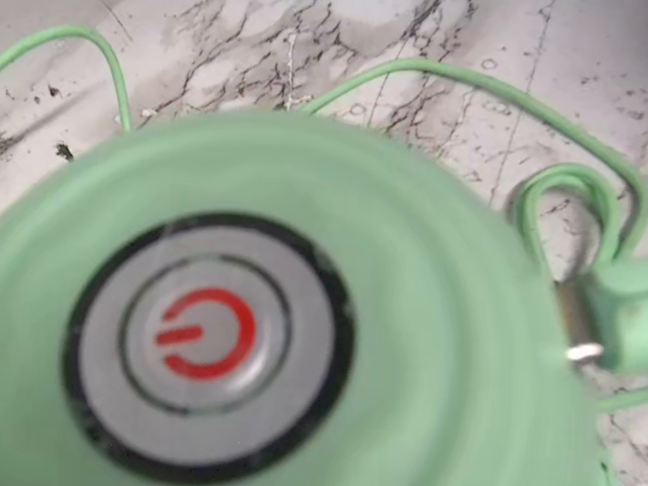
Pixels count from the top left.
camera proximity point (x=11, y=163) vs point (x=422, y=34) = point (x=11, y=163)
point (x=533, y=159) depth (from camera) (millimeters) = 224
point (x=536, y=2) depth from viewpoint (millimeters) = 273
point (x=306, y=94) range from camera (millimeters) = 242
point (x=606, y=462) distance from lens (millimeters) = 159
